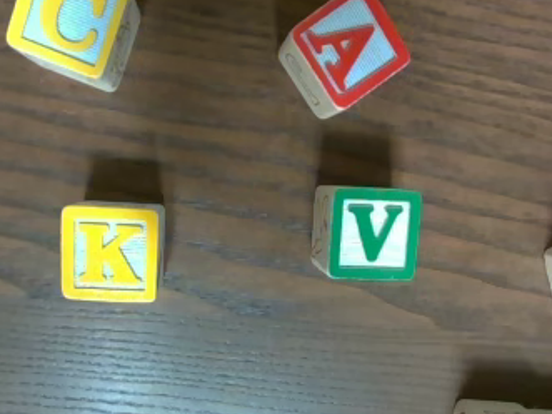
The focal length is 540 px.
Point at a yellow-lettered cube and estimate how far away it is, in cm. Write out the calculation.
Pixel: (110, 231)
Endpoints: (62, 252), (160, 252)
Size in the image = 160 − 62 = 98 px
Actual size ≈ 3.1 cm
Distance from the camera = focal length × actual size ÷ size in the image = 540 × 3.1 ÷ 98 = 17.1 cm
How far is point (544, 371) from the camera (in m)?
0.229
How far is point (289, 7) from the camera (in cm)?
19.3
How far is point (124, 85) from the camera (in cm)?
19.2
